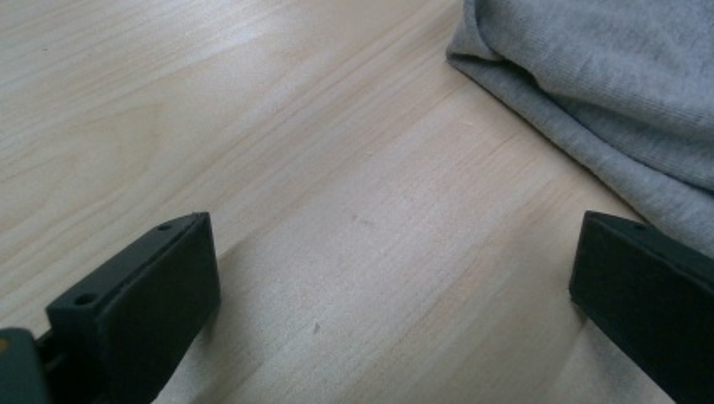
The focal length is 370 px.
For the spot at pixel [95, 73] versus the garment near [607, 76], closer to the camera is the garment near [607, 76].
In the real scene, the spot at pixel [305, 315] and the garment near [607, 76] are separated by 104 mm, point to point.
The segment joining the spot at pixel [487, 110] and the spot at pixel [462, 211] has a length of 41 mm.
The camera sees the spot at pixel [487, 110] at a depth of 126 mm.
The distance of the spot at pixel [196, 115] from the spot at pixel [95, 73] is about 46 mm.
The spot at pixel [305, 315] sits 95 mm from the camera.
The distance from the camera to the spot at pixel [479, 223] is 107 mm.
